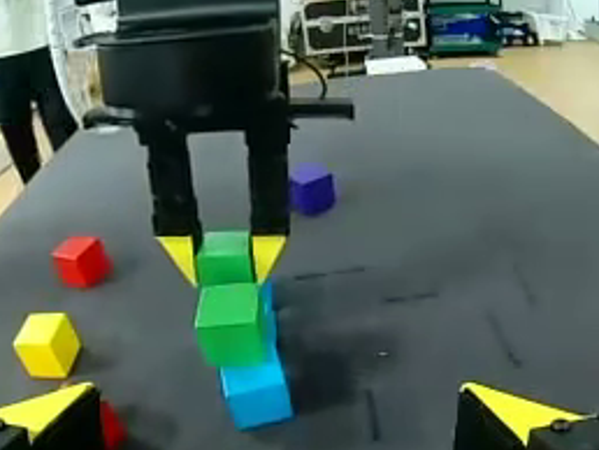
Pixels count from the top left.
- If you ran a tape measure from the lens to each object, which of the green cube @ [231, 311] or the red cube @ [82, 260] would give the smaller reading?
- the green cube
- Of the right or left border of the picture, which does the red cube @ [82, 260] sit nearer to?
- left
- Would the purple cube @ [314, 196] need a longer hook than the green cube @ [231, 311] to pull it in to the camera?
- yes
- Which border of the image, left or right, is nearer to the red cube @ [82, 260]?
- left
